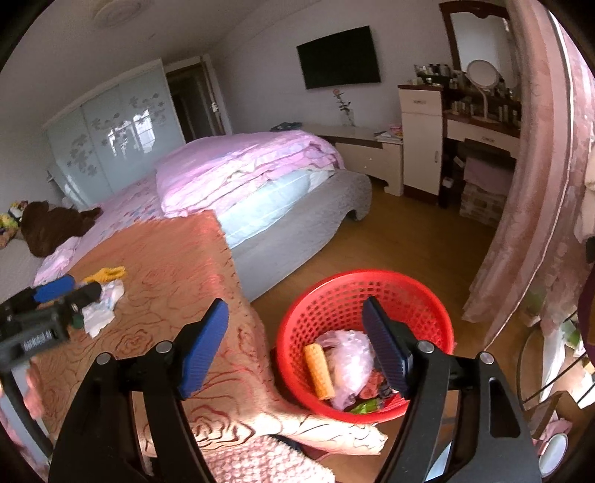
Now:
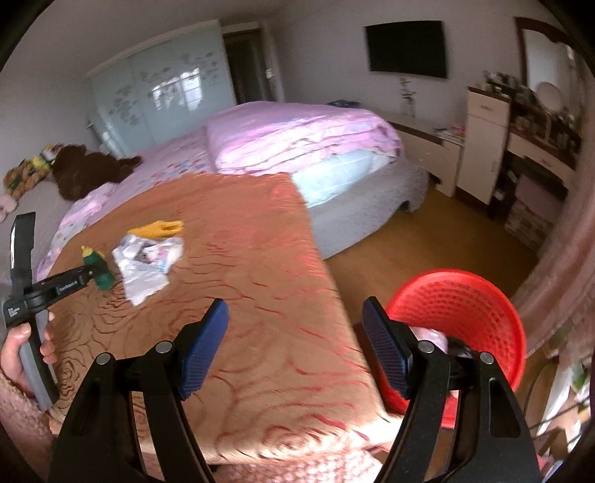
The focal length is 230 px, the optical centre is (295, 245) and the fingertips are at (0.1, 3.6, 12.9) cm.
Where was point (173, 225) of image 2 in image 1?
[117, 270]
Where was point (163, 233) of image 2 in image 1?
[109, 277]
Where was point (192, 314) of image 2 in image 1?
[129, 337]
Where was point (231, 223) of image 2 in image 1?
[159, 263]
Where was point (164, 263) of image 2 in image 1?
[109, 302]
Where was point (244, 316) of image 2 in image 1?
[162, 334]
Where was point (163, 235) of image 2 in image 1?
[109, 279]
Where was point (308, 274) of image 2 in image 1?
[209, 295]
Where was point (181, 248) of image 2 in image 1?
[122, 288]
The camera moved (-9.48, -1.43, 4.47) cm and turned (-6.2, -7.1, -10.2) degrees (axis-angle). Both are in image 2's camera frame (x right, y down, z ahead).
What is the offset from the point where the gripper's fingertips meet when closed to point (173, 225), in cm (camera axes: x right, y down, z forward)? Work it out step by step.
In image 1: (117, 270)
Lens distortion: too large to triangulate
Depth by eye ≈ 31.1 cm
Right of the camera ≈ -18.4 cm
Down from the camera ≈ -3.0 cm
From the fingertips = (right, down, depth) - fingertips = (-18.4, -3.0, 31.1) - (0.1, 3.6, 12.9) = (-18.5, -6.6, 18.2) cm
Between the fingers? no
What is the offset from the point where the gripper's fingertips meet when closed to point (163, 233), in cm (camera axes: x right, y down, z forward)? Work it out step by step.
In image 1: (109, 277)
Lens distortion: too large to triangulate
Depth by eye ≈ 28.8 cm
Right of the camera ≈ -18.8 cm
Down from the camera ≈ -1.7 cm
From the fingertips = (right, down, depth) - fingertips = (-18.8, -1.7, 28.8) - (0.1, 3.6, 12.9) = (-18.9, -5.3, 15.9) cm
Between the fingers? no
